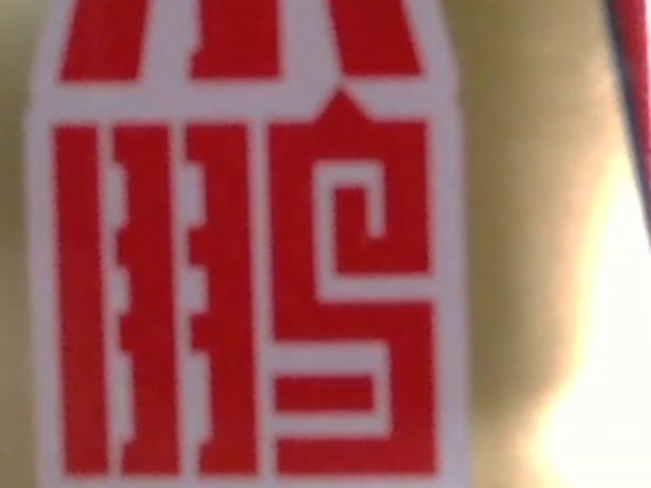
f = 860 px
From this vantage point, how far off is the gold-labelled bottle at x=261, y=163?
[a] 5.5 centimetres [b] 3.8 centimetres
[a] 5.5 centimetres
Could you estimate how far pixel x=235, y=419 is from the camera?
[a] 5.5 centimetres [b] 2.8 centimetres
[a] 5.5 centimetres
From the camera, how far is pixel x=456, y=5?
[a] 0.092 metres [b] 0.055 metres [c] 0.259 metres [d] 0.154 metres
[b] 0.055 metres
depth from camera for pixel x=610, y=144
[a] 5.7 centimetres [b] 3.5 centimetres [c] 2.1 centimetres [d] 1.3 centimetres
[a] 5.7 centimetres
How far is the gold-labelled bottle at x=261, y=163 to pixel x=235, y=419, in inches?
0.6 inches
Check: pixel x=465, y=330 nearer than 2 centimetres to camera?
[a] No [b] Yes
[a] No
